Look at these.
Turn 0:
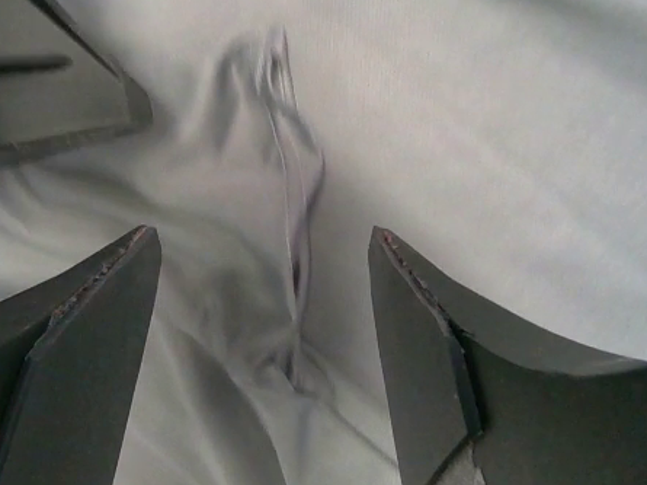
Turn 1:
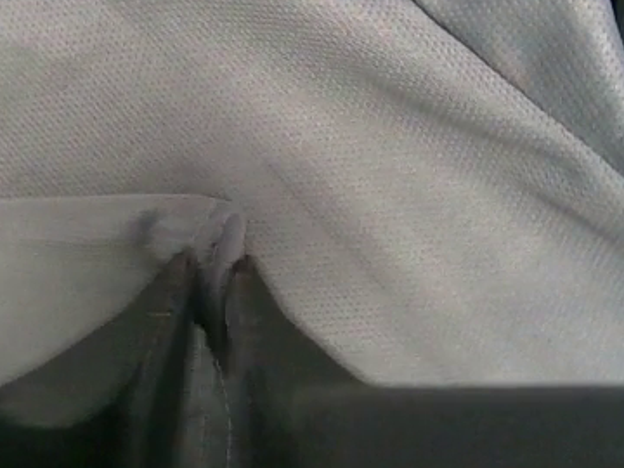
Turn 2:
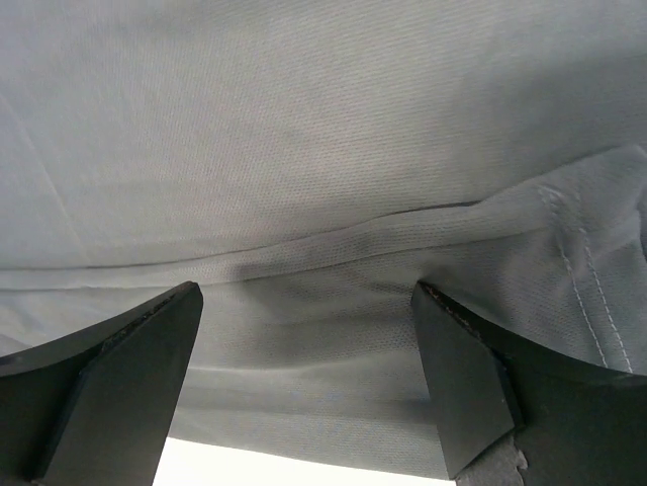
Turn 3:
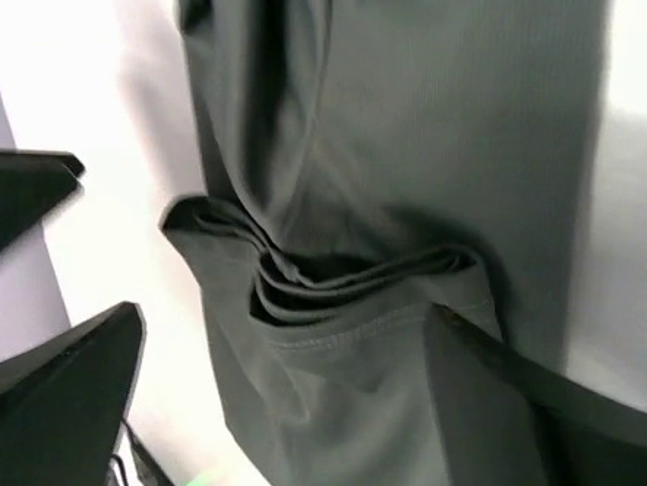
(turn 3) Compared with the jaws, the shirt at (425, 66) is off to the right.
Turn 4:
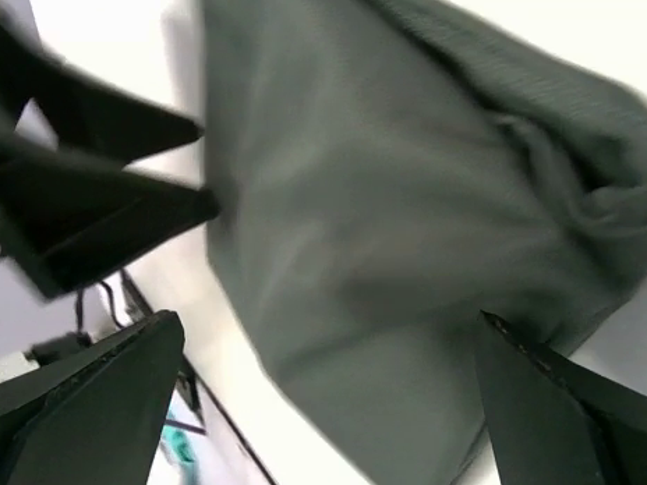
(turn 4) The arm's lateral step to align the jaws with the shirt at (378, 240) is 1.5 cm to the right.
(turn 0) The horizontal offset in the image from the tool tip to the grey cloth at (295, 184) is 0.9 cm to the right.
